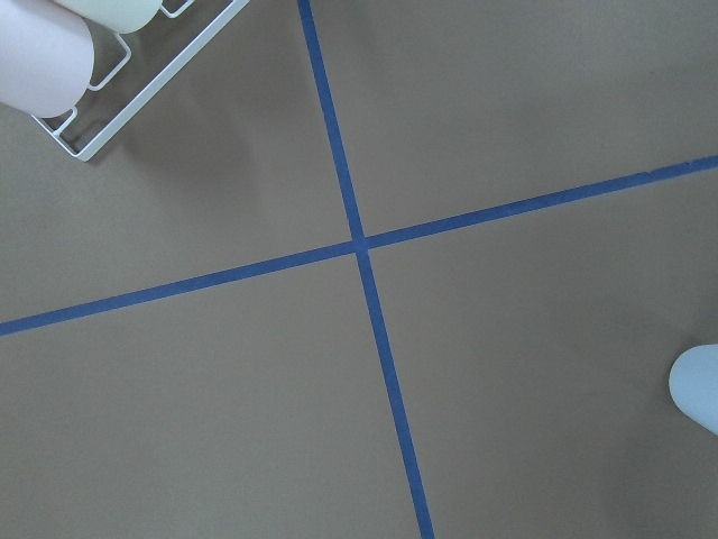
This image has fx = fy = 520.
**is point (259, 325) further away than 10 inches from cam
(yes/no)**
yes

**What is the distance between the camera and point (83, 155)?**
about 16.7 inches

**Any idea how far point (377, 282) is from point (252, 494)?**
about 7.6 inches

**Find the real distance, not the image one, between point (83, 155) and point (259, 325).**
about 7.8 inches

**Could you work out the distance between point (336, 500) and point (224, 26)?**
about 15.5 inches

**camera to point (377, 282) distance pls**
about 16.4 inches

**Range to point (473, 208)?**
about 16.4 inches

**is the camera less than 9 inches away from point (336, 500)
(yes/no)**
no

